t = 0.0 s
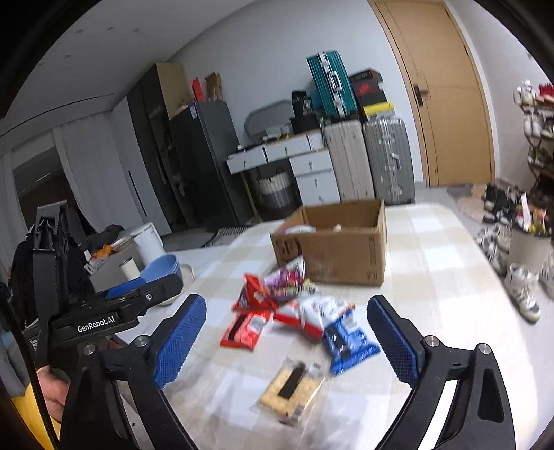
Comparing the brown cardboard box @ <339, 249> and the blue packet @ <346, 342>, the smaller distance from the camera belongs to the blue packet.
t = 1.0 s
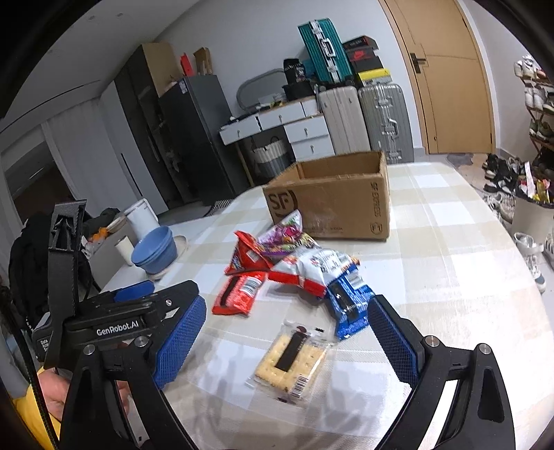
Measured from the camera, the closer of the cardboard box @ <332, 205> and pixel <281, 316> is pixel <281, 316>.
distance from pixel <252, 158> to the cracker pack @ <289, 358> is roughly 7 ft
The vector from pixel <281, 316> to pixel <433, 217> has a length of 1 ft.
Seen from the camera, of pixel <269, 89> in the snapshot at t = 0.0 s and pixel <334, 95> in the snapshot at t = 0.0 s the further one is pixel <269, 89> in the snapshot at t = 0.0 s.
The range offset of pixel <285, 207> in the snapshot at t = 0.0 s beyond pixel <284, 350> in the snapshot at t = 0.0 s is 6 ft.
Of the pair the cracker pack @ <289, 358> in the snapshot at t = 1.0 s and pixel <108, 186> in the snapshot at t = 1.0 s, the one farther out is pixel <108, 186> in the snapshot at t = 1.0 s.
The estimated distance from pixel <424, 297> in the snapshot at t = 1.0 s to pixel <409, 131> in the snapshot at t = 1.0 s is 6 ft.
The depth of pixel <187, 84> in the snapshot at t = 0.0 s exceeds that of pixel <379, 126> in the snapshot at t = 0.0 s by 2 ft.
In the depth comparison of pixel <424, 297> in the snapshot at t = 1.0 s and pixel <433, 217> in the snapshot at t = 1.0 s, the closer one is pixel <424, 297> in the snapshot at t = 1.0 s.
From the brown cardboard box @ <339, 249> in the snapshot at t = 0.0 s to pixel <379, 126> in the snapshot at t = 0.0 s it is 6 ft.
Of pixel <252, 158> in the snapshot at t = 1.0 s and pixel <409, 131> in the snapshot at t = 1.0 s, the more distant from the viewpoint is pixel <252, 158> in the snapshot at t = 1.0 s.
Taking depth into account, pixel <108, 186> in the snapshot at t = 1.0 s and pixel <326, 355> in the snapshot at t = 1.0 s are 13 ft apart.
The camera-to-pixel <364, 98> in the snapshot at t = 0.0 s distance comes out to 5 ft.
